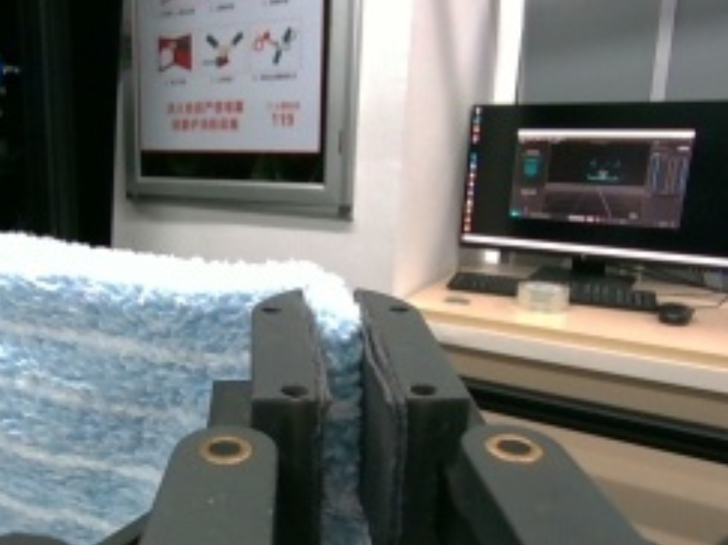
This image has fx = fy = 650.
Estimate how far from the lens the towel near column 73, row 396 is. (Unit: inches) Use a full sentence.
From where the picture was taken, the towel near column 73, row 396 is about 5.1 inches away.

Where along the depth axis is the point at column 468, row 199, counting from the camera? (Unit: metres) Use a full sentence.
Along the camera's viewing axis, the point at column 468, row 199 is 1.724 metres out.

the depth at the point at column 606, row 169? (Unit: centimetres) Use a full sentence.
In camera coordinates, the point at column 606, row 169 has a depth of 158.3 centimetres.

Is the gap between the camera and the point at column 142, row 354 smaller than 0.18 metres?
Yes

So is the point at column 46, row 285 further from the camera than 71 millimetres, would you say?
Yes

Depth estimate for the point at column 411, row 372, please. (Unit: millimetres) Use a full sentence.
The estimated depth of the point at column 411, row 372 from the camera is 85 millimetres.

